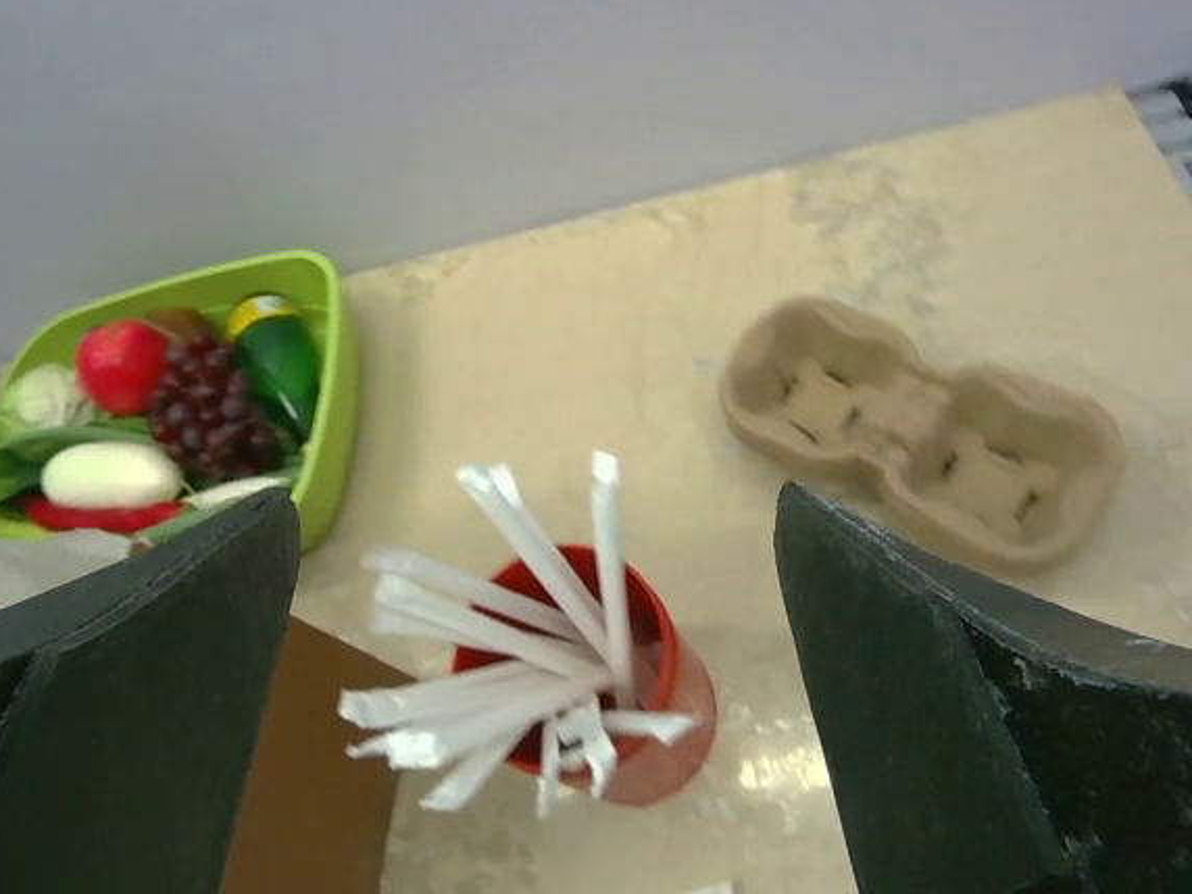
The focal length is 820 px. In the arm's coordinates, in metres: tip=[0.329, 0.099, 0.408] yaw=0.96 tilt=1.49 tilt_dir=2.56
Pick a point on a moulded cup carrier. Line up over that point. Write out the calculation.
Moulded cup carrier: at (922, 426)
Going straight down, the gripper lands at: (781, 817)
Error right in the picture ≈ 0.117 m
Error up in the picture ≈ 0.185 m
Picture right, in the arm's axes = (cos(yaw), sin(yaw)) = (cos(0.96), sin(0.96)) = (0.574, 0.819)
Picture up, in the arm's axes = (-sin(yaw), cos(yaw)) = (-0.819, 0.574)
Move = error right × picture right + error up × picture up = 0.117 × (0.574, 0.819) + 0.185 × (-0.819, 0.574) = (-0.084, 0.202) m
Target = tip + move = (0.329, 0.099) + (-0.084, 0.202) = (0.245, 0.301) m
Distance to move = √((-0.084)² + 0.202²) = 0.219 m
Lined up before moving (within 0.02 m)? 0.219 ≥ 0.02, so no
